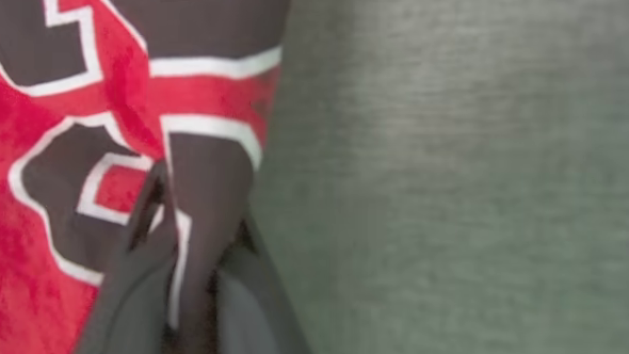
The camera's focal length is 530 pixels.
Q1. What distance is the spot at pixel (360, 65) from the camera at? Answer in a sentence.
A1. It's about 11.1cm away.

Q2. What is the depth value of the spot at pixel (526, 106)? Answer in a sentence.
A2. The depth is 10.5cm.

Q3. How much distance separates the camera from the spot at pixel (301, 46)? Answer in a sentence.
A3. Its depth is about 11.3cm.

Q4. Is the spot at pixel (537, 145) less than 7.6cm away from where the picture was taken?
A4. no

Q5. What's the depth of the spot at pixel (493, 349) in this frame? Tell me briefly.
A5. Approximately 11.5cm.

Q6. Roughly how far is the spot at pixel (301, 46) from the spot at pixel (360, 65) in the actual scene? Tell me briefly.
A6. Estimated: 1.3cm.

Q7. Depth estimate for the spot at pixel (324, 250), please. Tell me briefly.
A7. Close to 12.1cm.

